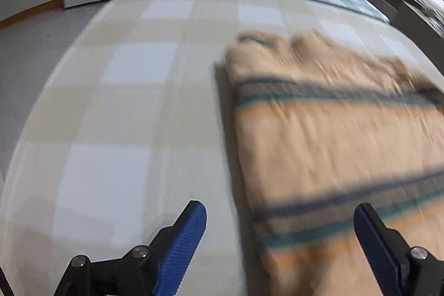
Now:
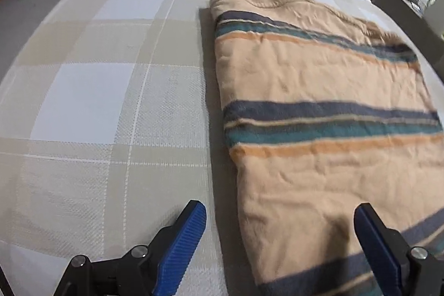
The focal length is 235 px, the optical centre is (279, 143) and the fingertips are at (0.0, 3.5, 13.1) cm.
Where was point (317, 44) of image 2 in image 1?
[345, 106]
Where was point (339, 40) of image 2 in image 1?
[368, 93]
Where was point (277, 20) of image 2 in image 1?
[300, 77]
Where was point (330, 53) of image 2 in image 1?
[360, 116]
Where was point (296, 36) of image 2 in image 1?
[323, 100]
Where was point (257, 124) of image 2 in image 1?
[287, 224]
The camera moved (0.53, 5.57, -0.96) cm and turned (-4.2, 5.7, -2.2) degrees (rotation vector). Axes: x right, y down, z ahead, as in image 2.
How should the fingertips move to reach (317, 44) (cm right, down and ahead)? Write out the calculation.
Match in image 1: (345, 106)
Lens distortion: too large to triangulate
Estimated depth ~ 23.8 cm
Right of the camera ~ 4.1 cm
Down from the camera ~ -10.8 cm
From the fingertips = (right, down, depth) - fingertips = (4.1, -10.8, 23.8) - (0.0, 3.5, 13.1) = (4.1, -14.3, 10.7) cm
Would closing now pinch that exact spot? no
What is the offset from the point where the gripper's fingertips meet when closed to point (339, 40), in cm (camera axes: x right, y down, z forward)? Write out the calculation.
Match in image 1: (368, 93)
Lens distortion: too large to triangulate
Estimated depth ~ 26.8 cm
Right of the camera ~ 7.5 cm
Down from the camera ~ -13.0 cm
From the fingertips = (right, down, depth) - fingertips = (7.5, -13.0, 26.8) - (0.0, 3.5, 13.1) = (7.5, -16.5, 13.7) cm
Would closing now pinch that exact spot? no
